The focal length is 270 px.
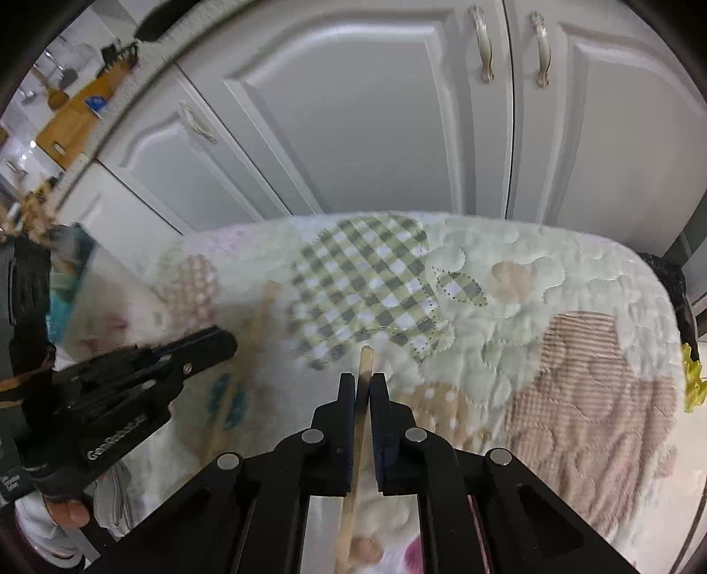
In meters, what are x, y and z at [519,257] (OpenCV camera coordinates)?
(0.097, -0.033, 0.139)

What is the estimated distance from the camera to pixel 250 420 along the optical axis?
15.7cm

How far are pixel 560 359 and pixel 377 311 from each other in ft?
0.354

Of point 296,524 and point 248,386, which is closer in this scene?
point 296,524

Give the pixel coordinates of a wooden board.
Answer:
[74,118]

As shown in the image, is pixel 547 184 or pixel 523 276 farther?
pixel 547 184

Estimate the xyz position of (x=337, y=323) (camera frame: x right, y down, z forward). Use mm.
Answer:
(-11, 6, 164)

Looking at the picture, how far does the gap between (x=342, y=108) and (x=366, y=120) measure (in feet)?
0.127

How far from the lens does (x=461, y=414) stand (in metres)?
0.121

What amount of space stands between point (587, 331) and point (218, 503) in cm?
17.5

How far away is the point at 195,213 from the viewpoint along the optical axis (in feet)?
2.022

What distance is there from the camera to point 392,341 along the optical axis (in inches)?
5.83

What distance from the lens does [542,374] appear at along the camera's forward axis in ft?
0.370

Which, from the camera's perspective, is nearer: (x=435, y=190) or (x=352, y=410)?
(x=352, y=410)

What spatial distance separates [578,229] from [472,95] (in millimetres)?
332

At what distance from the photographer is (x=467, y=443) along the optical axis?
4.50 inches

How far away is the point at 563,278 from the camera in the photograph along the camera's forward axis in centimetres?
12.5

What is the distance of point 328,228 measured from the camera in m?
0.197
